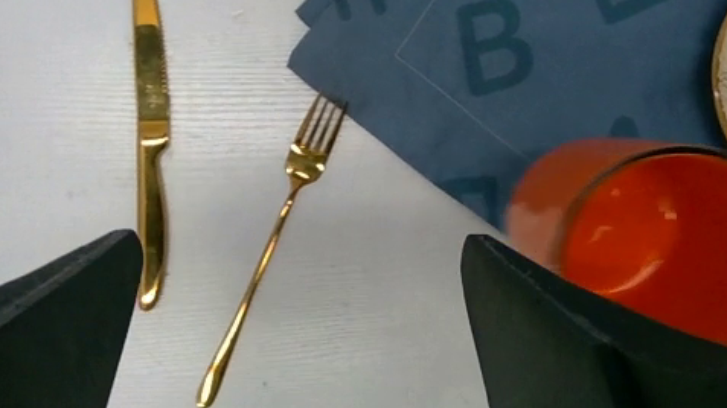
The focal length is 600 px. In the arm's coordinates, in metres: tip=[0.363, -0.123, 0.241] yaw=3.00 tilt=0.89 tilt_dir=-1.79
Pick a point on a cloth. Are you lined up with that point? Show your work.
Cloth: at (528, 0)
Going straight down, the gripper lands at: (279, 204)
Error right in the image ≈ 0.154 m
Error up in the image ≈ 0.128 m
Image right, in the arm's axes = (cos(yaw), sin(yaw)) = (cos(3.00), sin(3.00)) = (-0.990, 0.141)
Image up, in the arm's axes = (-sin(yaw), cos(yaw)) = (-0.141, -0.990)
Move = error right · image right + error up · image up = 0.154 · (-0.990, 0.141) + 0.128 · (-0.141, -0.990) = (-0.171, -0.105) m
Goal = tip + move = (0.363, -0.123) + (-0.171, -0.105) = (0.192, -0.228) m
Distance to move = √((-0.171)² + (-0.105)²) = 0.201 m
Lined up (within 0.02 m)? 0.201 ≥ 0.02, so no
